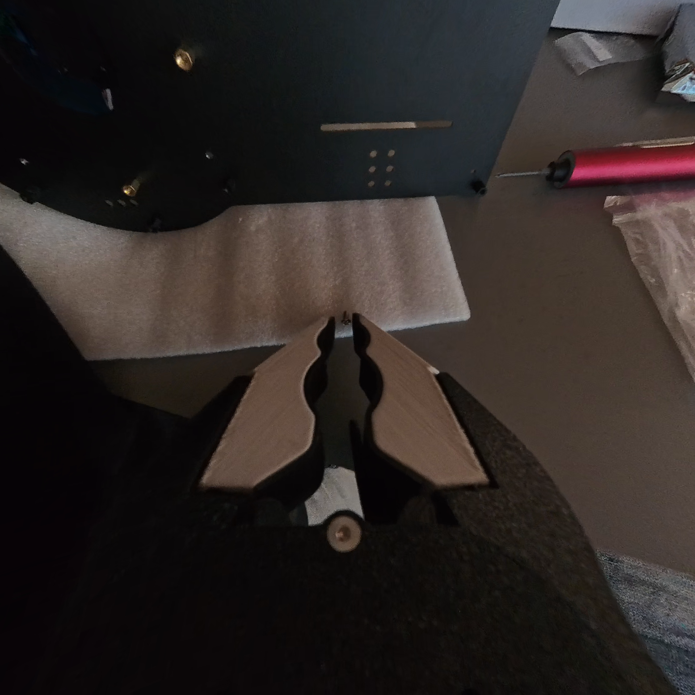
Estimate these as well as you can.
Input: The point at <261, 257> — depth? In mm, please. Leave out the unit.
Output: 171
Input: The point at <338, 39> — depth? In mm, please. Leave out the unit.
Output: 122
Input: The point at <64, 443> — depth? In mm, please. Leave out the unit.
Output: 123
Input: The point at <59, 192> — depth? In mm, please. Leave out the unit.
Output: 160
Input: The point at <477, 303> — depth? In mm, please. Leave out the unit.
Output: 157
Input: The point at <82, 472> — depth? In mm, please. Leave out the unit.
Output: 123
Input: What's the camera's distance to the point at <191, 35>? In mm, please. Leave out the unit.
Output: 116
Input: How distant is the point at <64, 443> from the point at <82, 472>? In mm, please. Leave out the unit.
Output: 14
